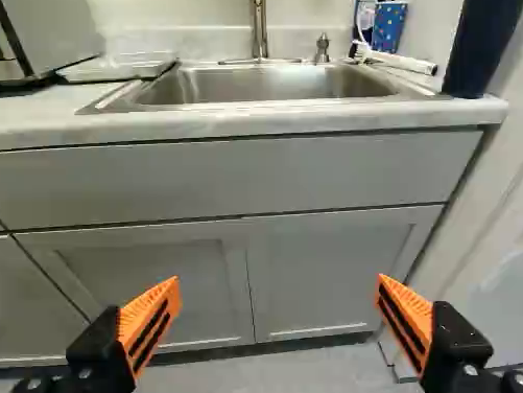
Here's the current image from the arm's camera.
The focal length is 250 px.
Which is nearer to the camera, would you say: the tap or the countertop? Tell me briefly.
Of the tap and the countertop, the camera is closer to the countertop.
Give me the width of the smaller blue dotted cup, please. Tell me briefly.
For the smaller blue dotted cup, the width is 0.083 m.
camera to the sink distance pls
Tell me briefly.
The sink sits 0.775 m from the camera.
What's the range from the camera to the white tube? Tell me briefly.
Seen from the camera, the white tube lies at a depth of 0.660 m.
